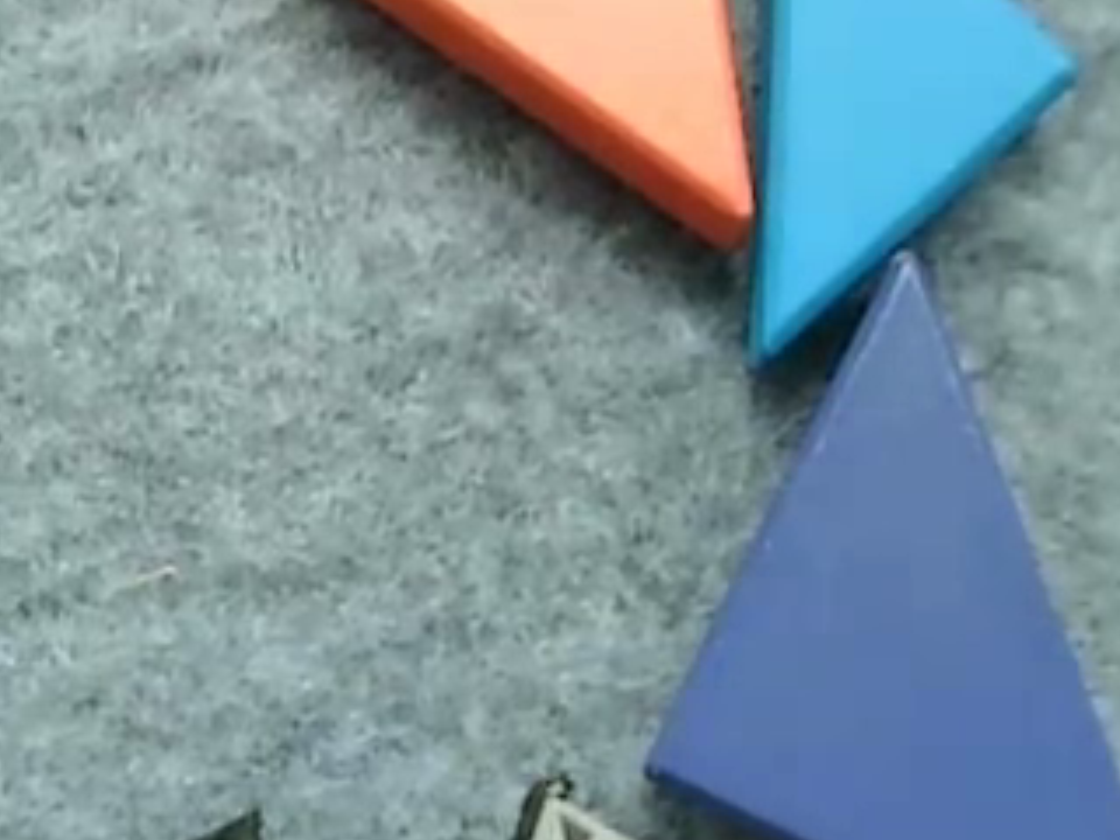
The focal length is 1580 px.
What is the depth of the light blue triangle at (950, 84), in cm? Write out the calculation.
Real size ≈ 2.4 cm
Edges: (757, 79), (1064, 88)
Size in pixels = sqrt((1064 - 757)^2 + (88 - 79)^2) = 307 px
Depth = focal length * real size / size in pixels = 1580 * 2.4 / 307 = 12.4 cm
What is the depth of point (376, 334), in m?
0.143
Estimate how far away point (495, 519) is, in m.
0.140
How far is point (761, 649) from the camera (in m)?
0.126
